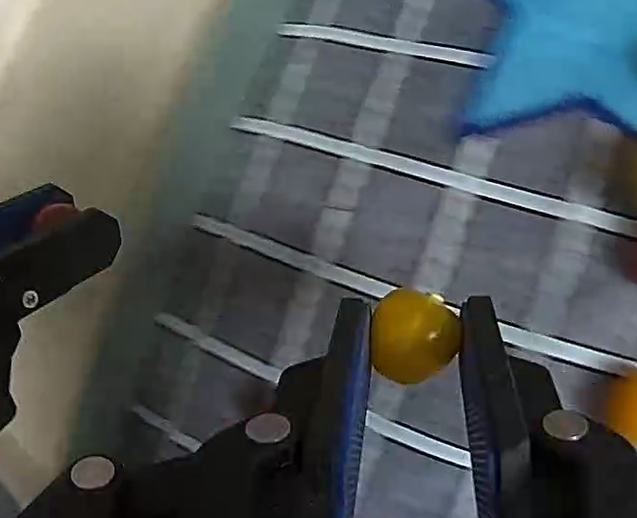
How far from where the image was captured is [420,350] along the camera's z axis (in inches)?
4.51

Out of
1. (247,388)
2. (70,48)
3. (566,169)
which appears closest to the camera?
(566,169)

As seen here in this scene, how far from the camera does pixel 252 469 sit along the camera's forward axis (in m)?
0.073

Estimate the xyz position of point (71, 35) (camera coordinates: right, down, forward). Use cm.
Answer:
(-14.6, -12.0, 29.3)

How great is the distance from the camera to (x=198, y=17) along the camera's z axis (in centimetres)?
25.1

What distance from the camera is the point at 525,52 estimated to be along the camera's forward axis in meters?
0.182

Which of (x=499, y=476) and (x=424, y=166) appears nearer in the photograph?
(x=499, y=476)

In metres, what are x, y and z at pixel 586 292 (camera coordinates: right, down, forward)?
(0.083, 0.012, 0.167)

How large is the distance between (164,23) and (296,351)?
0.169 meters

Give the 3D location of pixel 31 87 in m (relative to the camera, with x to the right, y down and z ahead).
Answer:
(-0.173, -0.093, 0.302)

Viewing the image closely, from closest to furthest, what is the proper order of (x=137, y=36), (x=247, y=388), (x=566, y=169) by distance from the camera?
(x=566, y=169) < (x=247, y=388) < (x=137, y=36)

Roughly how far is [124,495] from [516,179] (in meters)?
0.153

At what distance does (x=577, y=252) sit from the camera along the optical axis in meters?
0.169

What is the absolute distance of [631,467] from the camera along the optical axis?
0.063 meters

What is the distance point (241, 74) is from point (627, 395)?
7.09 inches

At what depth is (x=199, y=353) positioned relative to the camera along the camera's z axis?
0.748 ft

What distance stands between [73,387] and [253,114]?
155 mm

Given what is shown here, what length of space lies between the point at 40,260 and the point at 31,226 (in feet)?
0.117

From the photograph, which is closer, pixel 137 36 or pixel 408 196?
pixel 408 196

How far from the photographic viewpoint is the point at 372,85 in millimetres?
208

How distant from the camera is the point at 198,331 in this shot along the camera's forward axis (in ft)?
0.752

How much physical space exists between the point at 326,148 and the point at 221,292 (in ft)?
0.227

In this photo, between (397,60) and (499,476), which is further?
(397,60)
